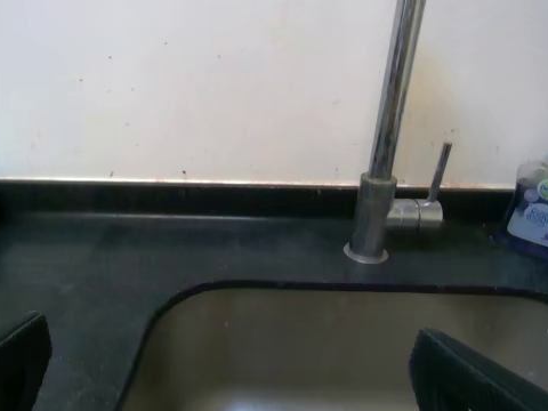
Operator: What's the left-right and up-down distance between where the gripper is pointing and the sink basin at (248,348)? Reply in plain English.
Robot: Approximately 1.5 centimetres right and 23.7 centimetres down.
Operator: The faucet at (383,212), relative to the gripper: left side or right side? Reply in plain English.
Robot: I'm going with right.
Operator: How much reach is still needed along the approach axis to get level with the sink basin at (248,348)? Reply in plain English.
Robot: 20.5 centimetres along the approach axis.
